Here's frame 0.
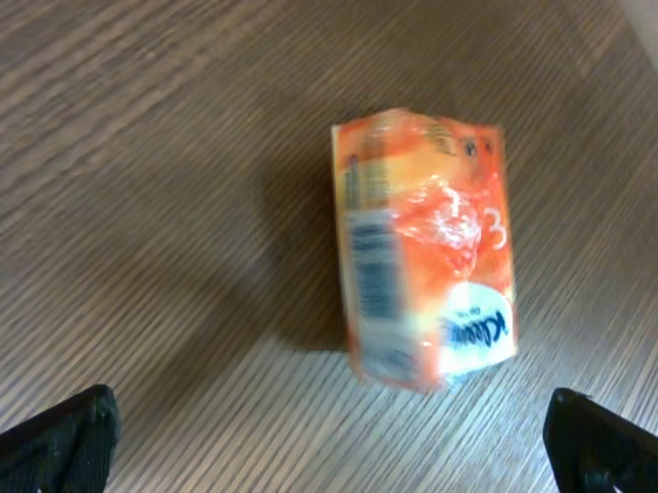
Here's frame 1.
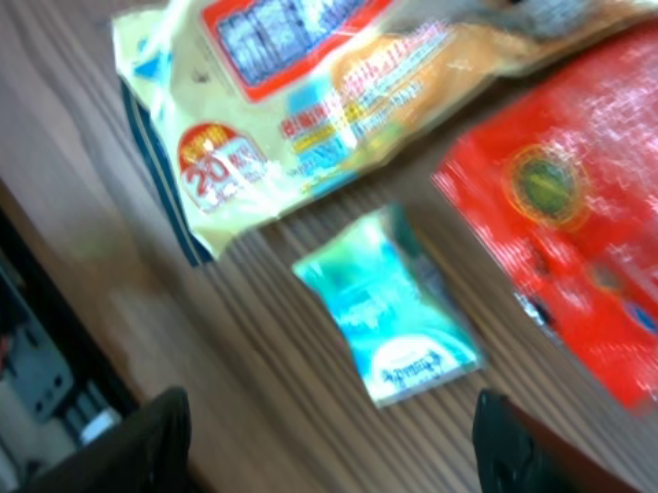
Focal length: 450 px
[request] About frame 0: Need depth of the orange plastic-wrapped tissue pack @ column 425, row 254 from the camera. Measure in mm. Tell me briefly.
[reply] 117 millimeters.
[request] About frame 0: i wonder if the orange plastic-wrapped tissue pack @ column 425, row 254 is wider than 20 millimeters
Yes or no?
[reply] yes
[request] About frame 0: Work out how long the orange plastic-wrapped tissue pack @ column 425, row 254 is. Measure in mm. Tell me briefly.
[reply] About 76 millimeters, I think.
